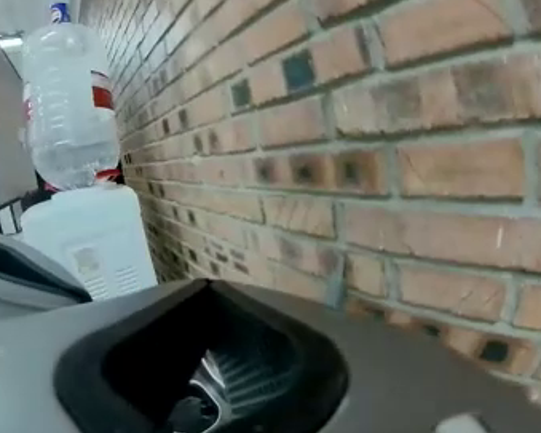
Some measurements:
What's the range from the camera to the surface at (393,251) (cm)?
25.9 cm
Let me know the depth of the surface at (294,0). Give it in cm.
21.4 cm
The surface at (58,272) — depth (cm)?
10.2 cm
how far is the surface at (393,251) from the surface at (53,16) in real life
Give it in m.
0.904 m
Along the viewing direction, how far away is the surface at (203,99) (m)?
0.396 m
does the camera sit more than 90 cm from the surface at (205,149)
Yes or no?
no
